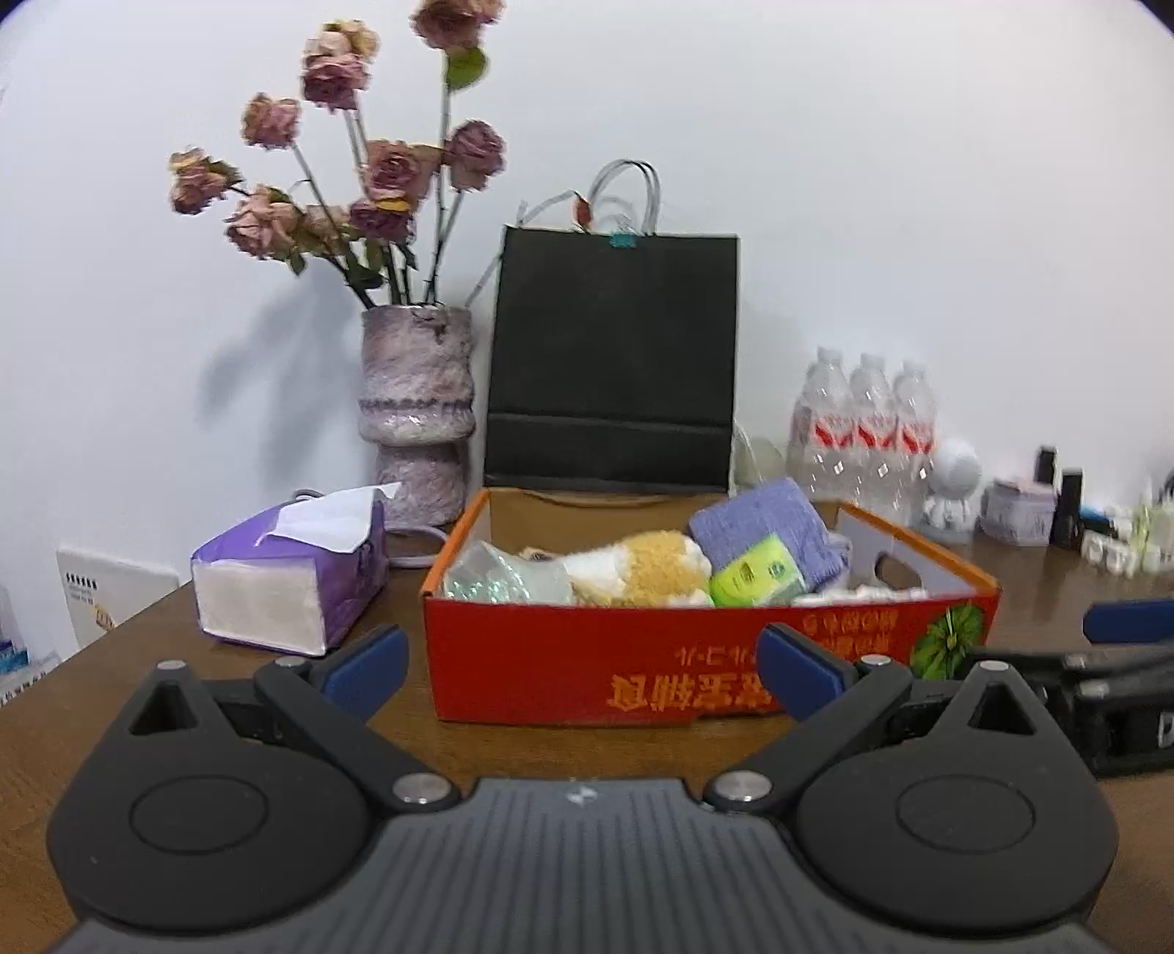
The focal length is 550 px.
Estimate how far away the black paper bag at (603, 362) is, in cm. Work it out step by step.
True size ~ 24.6 cm
Endpoints: (490, 358), (735, 368)
Size in pixels = sqrt((735 - 490)**2 + (368 - 358)**2) = 245 px
Depth = focal length * true size / size in pixels = 550 * 24.6 / 245 = 55.2 cm
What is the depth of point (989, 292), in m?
0.59
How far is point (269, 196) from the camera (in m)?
0.40
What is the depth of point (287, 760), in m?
0.06
